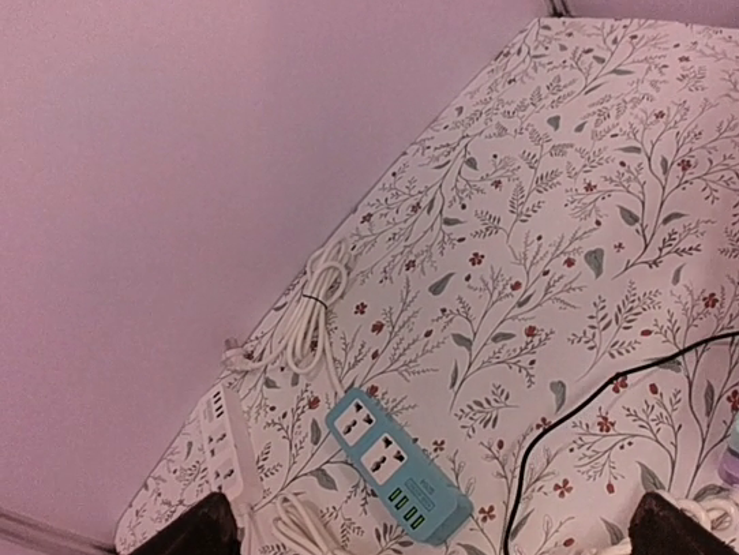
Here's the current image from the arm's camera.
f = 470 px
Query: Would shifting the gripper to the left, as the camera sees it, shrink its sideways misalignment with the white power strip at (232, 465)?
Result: Yes
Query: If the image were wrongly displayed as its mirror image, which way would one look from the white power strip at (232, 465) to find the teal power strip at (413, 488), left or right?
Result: Left
